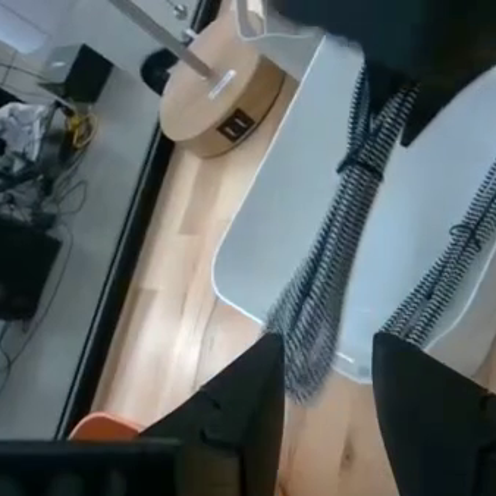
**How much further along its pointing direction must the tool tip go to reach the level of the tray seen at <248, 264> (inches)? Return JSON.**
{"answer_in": 6.7}

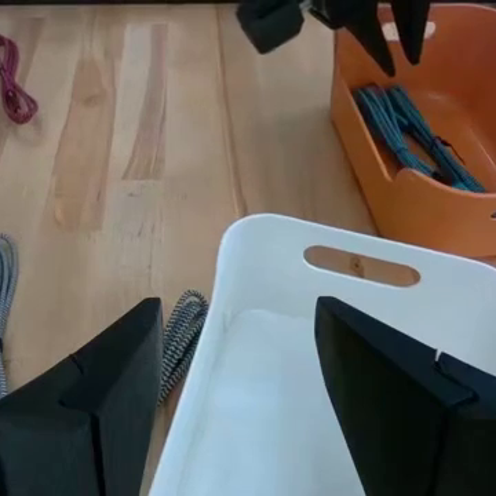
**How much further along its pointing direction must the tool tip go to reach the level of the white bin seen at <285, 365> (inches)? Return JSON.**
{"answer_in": 4.6}

